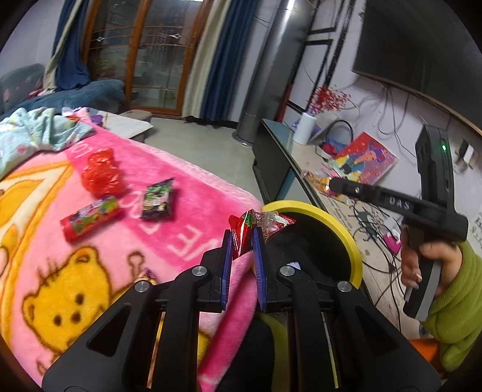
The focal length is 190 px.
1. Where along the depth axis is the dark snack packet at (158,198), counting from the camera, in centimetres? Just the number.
24.9
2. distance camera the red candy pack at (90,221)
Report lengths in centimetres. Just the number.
17.5
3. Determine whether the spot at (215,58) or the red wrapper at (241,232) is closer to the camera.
red wrapper at (241,232)
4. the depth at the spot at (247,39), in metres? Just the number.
1.503
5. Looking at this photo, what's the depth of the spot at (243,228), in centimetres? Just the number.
12.6
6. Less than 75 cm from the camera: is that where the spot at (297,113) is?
no
